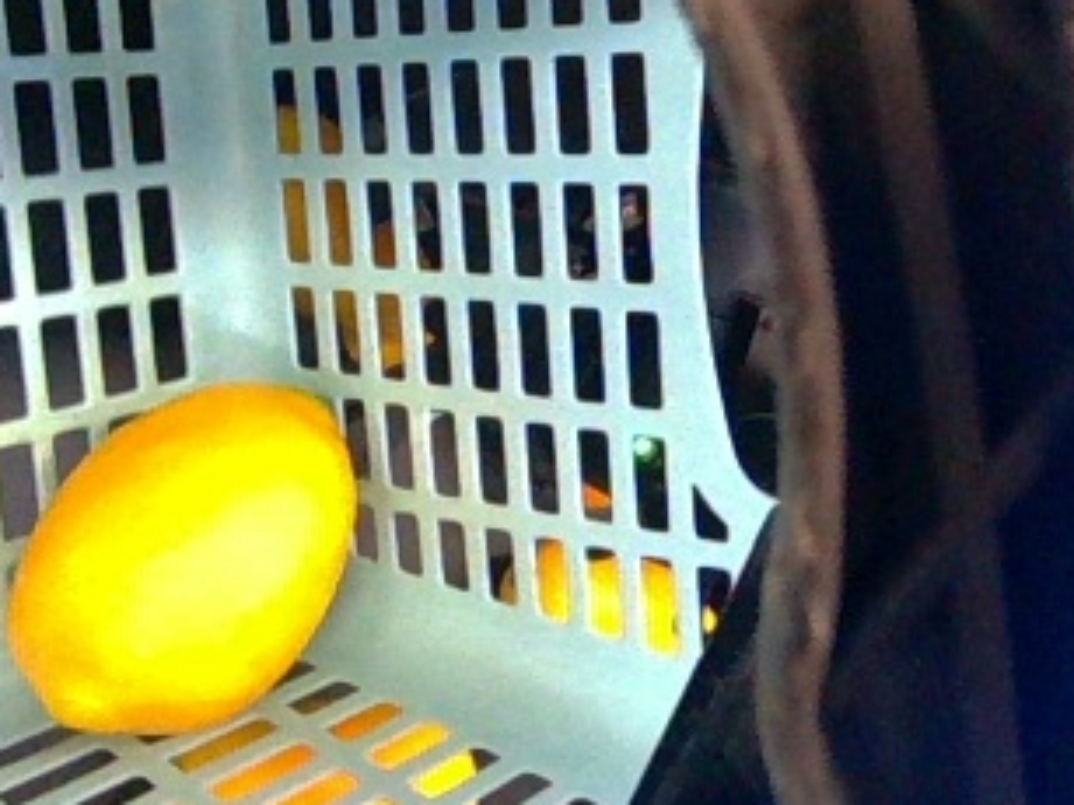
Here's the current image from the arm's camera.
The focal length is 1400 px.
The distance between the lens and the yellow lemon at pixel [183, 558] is 297 millimeters.
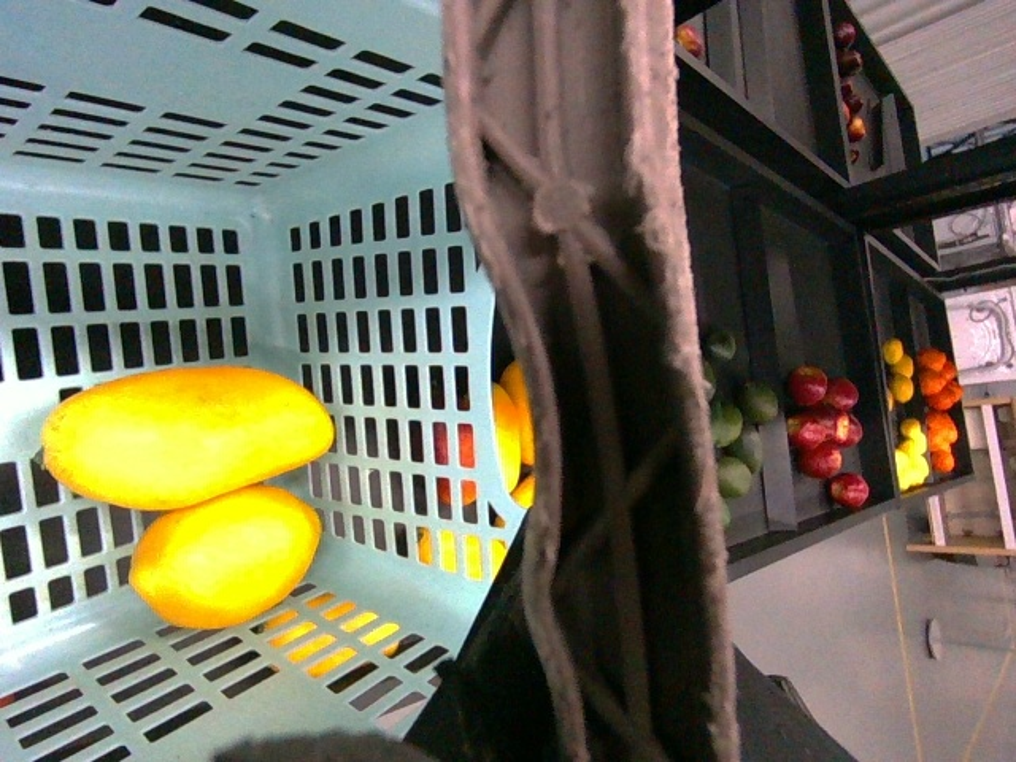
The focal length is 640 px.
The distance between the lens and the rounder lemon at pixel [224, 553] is 277 millimeters.
